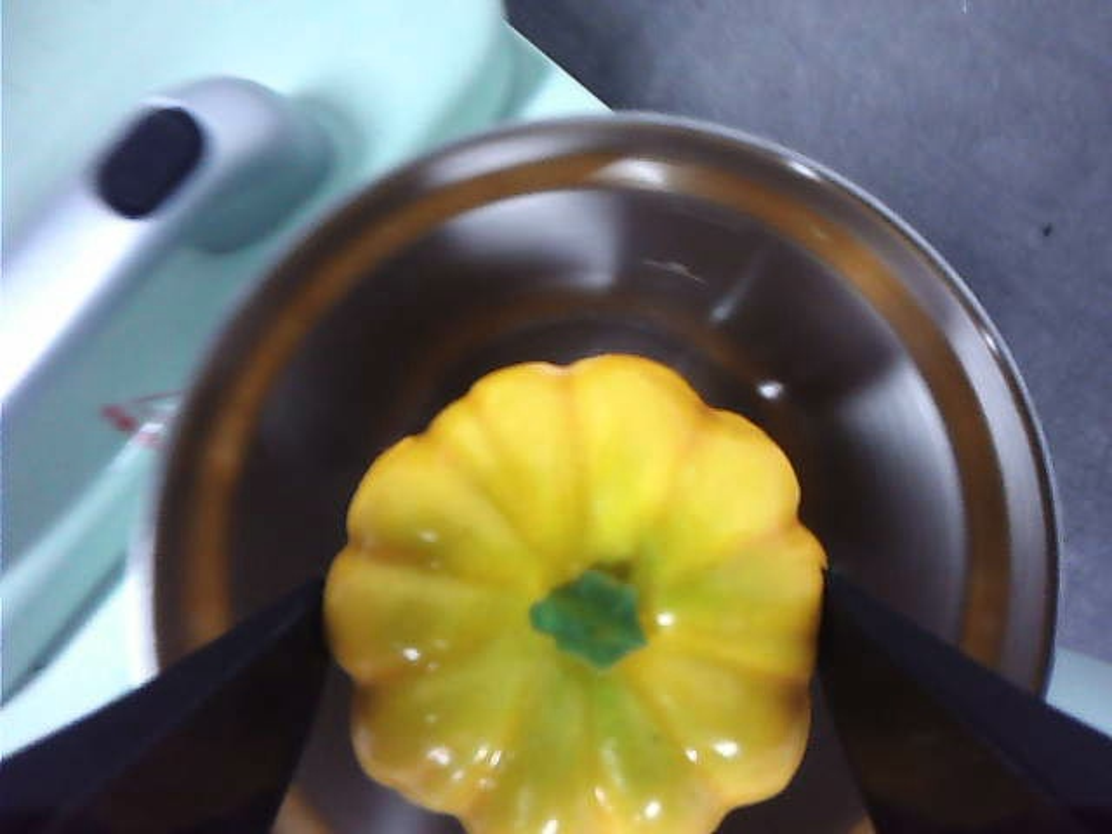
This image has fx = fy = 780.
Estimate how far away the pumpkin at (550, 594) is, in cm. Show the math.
True size ≈ 6.5 cm
Edges: (327, 594), (819, 594)
Apparent size = 819 − 327 = 492 px
Depth = focal length × true size ÷ apparent size = 780 × 6.5 ÷ 492 = 10.3 cm
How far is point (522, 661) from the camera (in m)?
0.097
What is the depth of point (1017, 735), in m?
0.077
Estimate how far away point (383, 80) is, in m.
0.174
